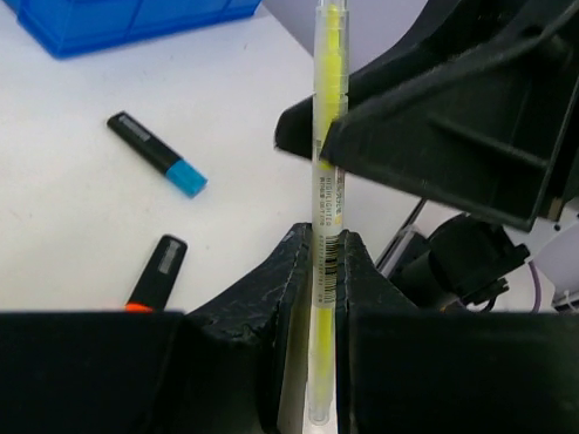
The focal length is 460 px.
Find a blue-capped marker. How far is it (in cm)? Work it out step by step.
Position in the image: (129, 130)
Endpoints: (113, 116), (201, 190)
Apparent span = √((201 - 113)² + (190 - 116)²) = 115 px
Actual span ≈ 10.6 cm
Distance = focal length · actual span / apparent span = 460 · 10.6 / 115 = 42.4 cm
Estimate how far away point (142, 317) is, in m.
0.034
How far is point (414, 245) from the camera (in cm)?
59.4
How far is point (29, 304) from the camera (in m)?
0.310
